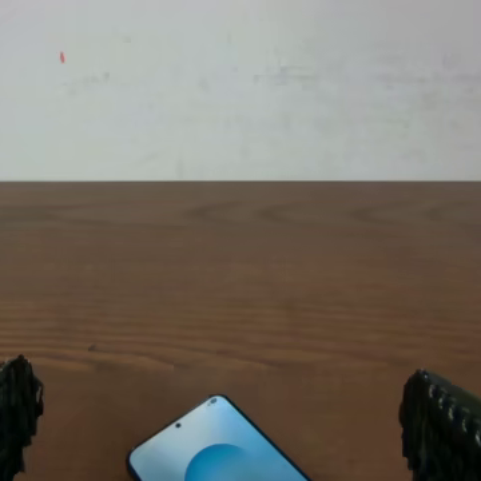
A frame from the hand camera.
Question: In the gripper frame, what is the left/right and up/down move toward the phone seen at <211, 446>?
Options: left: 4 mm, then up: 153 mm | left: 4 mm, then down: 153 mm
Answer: left: 4 mm, then down: 153 mm

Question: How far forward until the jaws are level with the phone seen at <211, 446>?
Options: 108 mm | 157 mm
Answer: 108 mm

